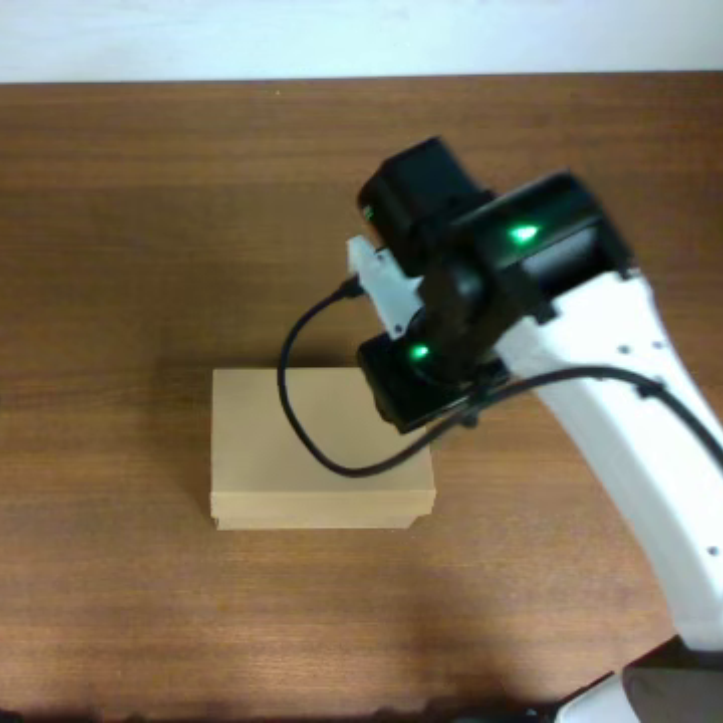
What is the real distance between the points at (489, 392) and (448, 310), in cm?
16.2
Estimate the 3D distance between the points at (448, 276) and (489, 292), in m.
0.021
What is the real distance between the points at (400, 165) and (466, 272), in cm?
10.2
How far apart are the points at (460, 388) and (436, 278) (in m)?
0.142
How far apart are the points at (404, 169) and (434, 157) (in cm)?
2.0
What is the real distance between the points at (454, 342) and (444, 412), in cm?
8.6
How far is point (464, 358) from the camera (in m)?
0.548
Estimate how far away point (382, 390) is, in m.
0.606
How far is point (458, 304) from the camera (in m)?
0.463
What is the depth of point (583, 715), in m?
0.638
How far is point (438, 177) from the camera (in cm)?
52.2
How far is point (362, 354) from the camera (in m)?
0.614
